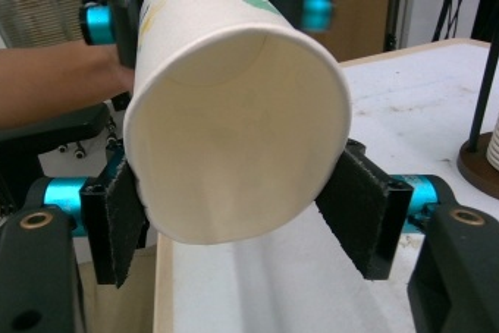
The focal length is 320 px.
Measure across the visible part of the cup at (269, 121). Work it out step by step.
Actual span ≈ 5.9 cm
Edges: (125, 121), (348, 121)
Span in pixels = 348 − 125 = 223 px
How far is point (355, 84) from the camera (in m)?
0.478
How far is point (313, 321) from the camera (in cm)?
19.3
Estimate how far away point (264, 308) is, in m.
0.206
